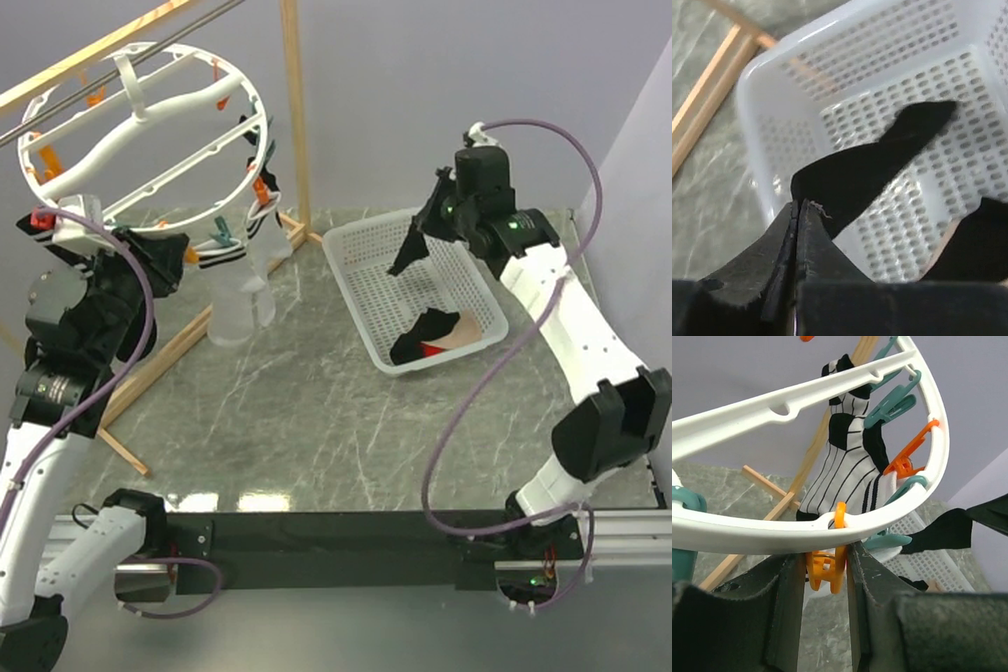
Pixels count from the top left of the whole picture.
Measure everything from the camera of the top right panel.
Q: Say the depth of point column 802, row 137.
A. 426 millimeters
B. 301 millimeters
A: A. 426 millimeters
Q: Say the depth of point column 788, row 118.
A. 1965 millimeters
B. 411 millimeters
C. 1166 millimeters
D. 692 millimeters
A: B. 411 millimeters
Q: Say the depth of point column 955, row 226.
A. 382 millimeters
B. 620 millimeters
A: A. 382 millimeters
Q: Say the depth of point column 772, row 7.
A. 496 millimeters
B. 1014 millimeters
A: A. 496 millimeters
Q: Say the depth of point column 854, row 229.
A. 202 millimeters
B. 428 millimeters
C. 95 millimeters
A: B. 428 millimeters
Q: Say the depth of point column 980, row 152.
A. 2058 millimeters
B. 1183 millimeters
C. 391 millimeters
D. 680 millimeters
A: C. 391 millimeters
